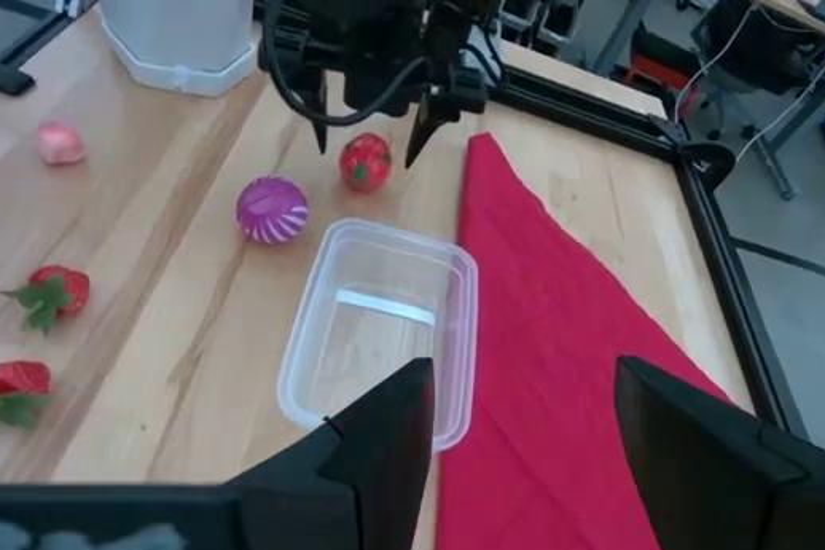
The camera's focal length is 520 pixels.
Question: Printed on a clear overhead transparency and flipped over, which side of the red fruit near <367, 160> would the strawberry near <51, 295> show up on, left or right?
Answer: right

Question: Turning the picture a quarter turn clockwise, is the red fruit near <367, 160> then below or above the strawberry near <51, 295>?
Answer: below

Question: If depth is the z coordinate along the optical axis, pointing away from the lens, is the depth of the strawberry near <51, 295> lower than that of the red fruit near <367, 160>?
Answer: yes

Question: Would a camera move just long enough to touch the red fruit near <367, 160> be too short to touch the strawberry near <51, 295>?
Answer: no

